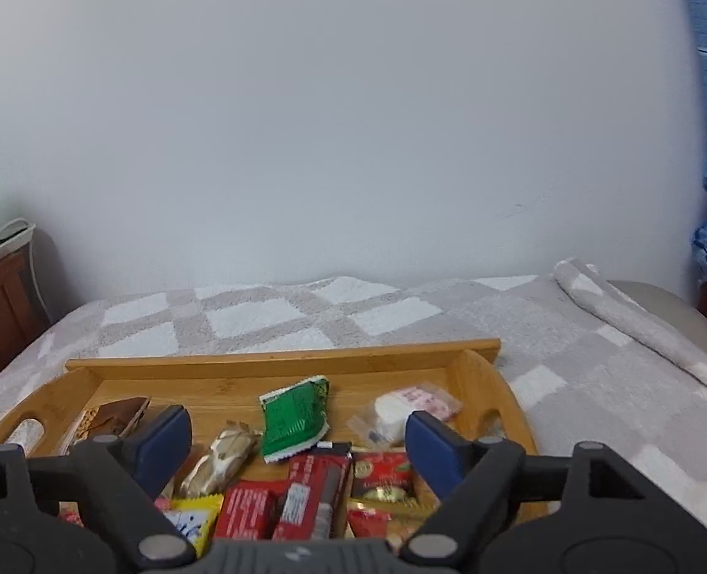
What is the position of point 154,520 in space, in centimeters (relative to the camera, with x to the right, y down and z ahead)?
(-3.0, 3.6, 5.9)

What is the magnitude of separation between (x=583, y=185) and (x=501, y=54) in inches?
7.12

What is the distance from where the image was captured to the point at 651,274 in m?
0.54

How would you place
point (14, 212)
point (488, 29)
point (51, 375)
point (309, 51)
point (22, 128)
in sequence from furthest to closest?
1. point (14, 212)
2. point (22, 128)
3. point (309, 51)
4. point (488, 29)
5. point (51, 375)

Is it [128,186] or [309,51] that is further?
[128,186]

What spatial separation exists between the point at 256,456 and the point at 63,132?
1.810ft

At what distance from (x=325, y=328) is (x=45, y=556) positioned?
40.6 cm

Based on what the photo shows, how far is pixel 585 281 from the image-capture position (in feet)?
1.49

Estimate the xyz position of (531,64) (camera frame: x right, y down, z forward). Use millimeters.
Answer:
(204, -247, 450)

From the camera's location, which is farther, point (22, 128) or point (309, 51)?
point (22, 128)

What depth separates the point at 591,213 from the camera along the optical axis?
0.52 meters

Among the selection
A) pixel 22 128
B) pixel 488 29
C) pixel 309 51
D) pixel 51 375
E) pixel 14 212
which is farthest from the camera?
pixel 14 212

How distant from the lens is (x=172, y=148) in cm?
54.3

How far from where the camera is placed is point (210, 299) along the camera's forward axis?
0.56 meters

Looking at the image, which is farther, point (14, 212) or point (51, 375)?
point (14, 212)

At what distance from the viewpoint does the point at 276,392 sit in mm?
322

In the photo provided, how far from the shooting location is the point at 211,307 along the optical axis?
528mm

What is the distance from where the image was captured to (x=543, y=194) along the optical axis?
1.697ft

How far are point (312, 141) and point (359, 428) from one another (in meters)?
0.36

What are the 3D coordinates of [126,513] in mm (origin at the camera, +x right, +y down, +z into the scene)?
(-35, 35, 60)

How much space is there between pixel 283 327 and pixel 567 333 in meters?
0.28

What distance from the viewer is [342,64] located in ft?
1.57

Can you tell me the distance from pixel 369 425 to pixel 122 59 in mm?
530
